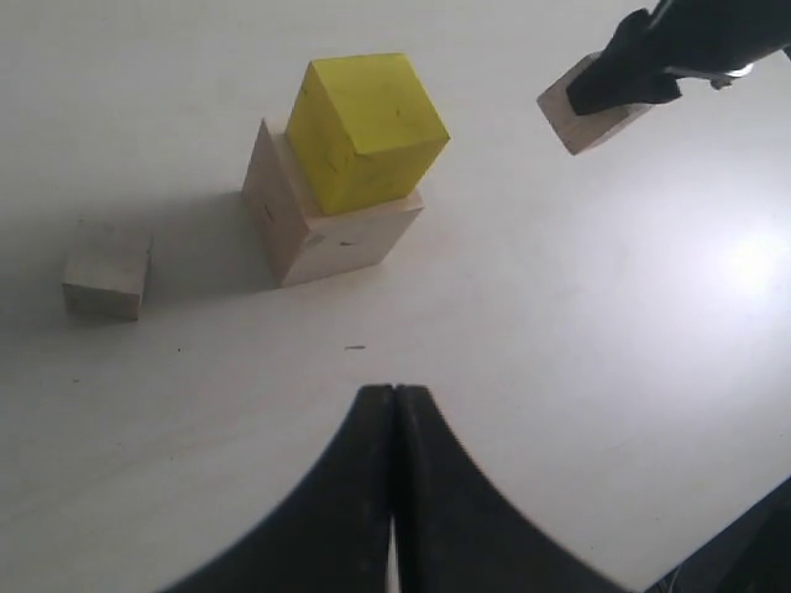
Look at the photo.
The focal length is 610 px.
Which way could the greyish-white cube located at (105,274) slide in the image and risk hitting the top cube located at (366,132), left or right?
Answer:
right
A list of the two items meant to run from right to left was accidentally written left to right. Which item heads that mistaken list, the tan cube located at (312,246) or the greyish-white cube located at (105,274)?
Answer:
the greyish-white cube
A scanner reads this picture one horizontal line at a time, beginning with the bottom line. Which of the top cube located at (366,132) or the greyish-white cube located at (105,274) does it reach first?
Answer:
the greyish-white cube
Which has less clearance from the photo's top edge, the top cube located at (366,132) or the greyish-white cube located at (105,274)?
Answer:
the top cube
